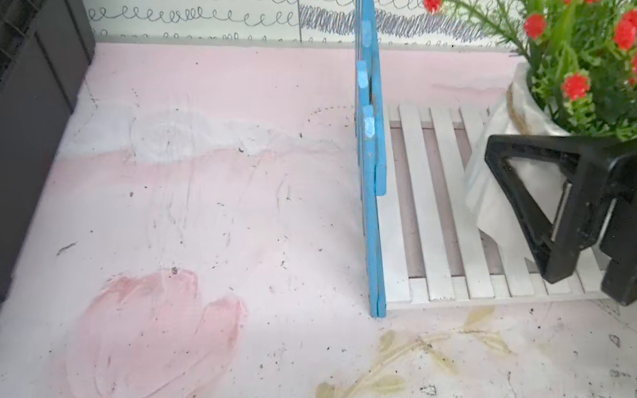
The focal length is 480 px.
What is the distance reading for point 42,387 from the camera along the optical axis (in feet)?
1.096

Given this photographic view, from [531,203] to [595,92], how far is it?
6.2 cm

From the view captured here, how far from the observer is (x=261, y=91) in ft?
1.705

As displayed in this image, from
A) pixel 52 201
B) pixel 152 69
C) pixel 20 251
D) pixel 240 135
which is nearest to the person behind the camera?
pixel 20 251

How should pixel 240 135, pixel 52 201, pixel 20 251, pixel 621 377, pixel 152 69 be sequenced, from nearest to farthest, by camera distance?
pixel 621 377
pixel 20 251
pixel 52 201
pixel 240 135
pixel 152 69

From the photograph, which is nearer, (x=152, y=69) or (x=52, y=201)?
(x=52, y=201)

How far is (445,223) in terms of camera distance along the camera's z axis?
0.378 metres

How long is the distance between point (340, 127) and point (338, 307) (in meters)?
0.190

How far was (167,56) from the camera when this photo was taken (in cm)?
55.8

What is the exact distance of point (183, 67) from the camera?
54.6cm

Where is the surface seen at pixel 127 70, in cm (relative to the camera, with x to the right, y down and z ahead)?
(-18.3, -11.9, 54.5)

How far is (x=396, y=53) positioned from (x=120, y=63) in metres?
0.288

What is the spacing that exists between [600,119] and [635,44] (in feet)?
0.175

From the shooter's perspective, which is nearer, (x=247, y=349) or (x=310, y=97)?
(x=247, y=349)

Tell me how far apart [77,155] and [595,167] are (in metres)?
0.425

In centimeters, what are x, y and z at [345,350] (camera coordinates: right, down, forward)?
(2.1, 10.0, 33.3)

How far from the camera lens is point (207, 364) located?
0.334m

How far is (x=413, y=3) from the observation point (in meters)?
0.565

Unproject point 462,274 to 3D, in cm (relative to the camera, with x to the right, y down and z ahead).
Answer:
(11.1, 5.4, 34.8)

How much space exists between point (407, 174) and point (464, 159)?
5.8cm

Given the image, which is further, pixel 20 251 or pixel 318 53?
pixel 318 53

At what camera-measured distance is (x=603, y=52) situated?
0.734ft

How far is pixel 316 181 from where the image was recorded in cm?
43.7
